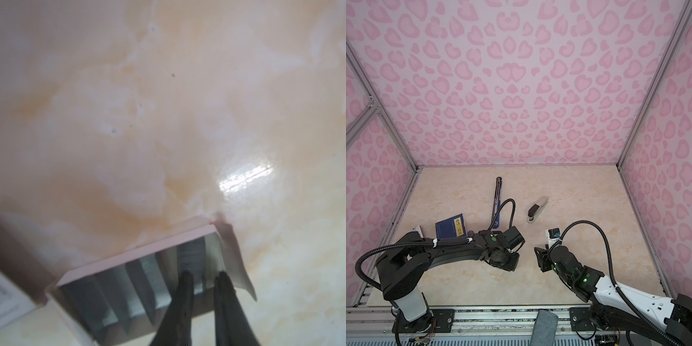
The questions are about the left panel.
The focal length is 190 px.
### Along the viewing direction, how far away is the spot at pixel column 326, row 164? No need to be exact. Use a full sentence.
The depth at the spot at pixel column 326, row 164 is 0.08 m.

### What is the Euclidean distance between the staples at column 191, row 254 and the table at column 245, row 177? No need to be exact. Use a full sentence.
Measured in 3D, the distance from the staples at column 191, row 254 to the table at column 245, row 177 is 0.04 m.

### What distance is there between the spot at pixel column 326, row 164 and the spot at pixel column 126, row 159? No need to be exact. Use a full sentence.
Measured point to point, the spot at pixel column 326, row 164 and the spot at pixel column 126, row 159 are 0.09 m apart.

### the depth at the staples at column 191, row 254? No need to be exact. Use a full sentence.
Relative to the camera, the staples at column 191, row 254 sit at a depth of 0.09 m.

